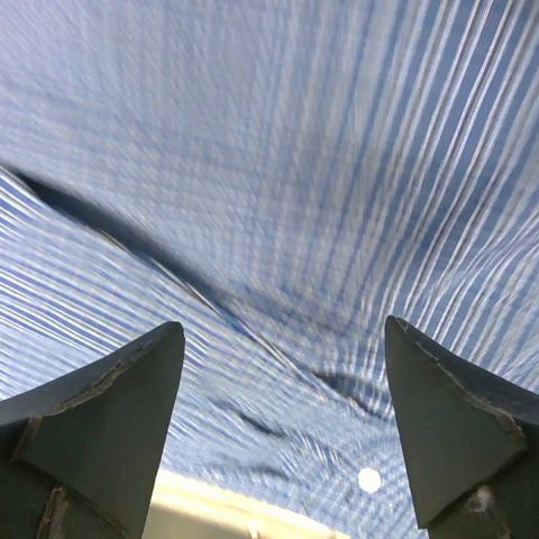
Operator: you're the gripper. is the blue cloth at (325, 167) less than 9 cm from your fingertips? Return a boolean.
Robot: true
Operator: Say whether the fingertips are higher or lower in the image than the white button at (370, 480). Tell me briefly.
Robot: The fingertips are higher in the image.
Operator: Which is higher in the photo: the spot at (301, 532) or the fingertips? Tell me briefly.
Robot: In the photo, the fingertips appear higher than the spot at (301, 532).
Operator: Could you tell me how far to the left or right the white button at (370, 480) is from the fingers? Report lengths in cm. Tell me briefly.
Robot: 5.2 cm right, approximately.
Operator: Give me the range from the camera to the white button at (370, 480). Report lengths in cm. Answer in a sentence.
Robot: It's about 29.0 cm away.
